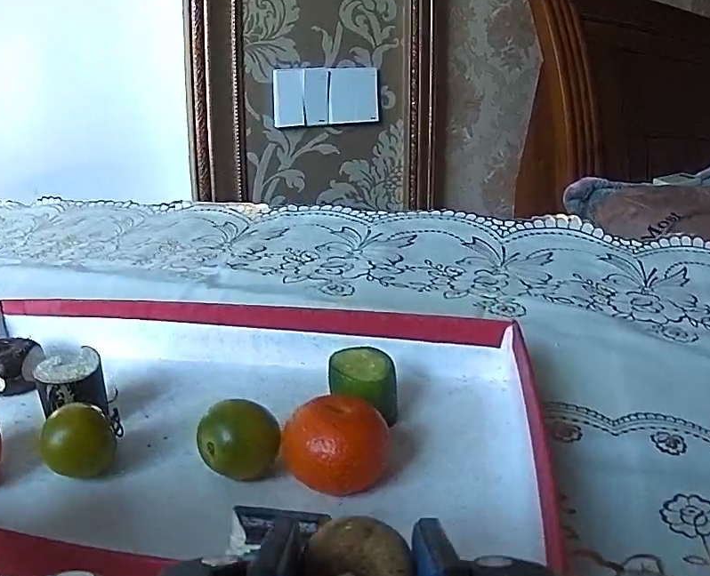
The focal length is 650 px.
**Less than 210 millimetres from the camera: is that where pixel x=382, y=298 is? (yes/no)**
No.

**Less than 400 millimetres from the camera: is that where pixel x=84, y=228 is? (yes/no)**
No.

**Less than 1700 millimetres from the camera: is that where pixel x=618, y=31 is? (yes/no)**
Yes.

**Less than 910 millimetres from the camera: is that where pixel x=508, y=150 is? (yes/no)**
No.

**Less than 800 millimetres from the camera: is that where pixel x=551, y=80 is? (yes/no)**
No.

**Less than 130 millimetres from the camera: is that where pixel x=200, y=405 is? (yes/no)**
No.

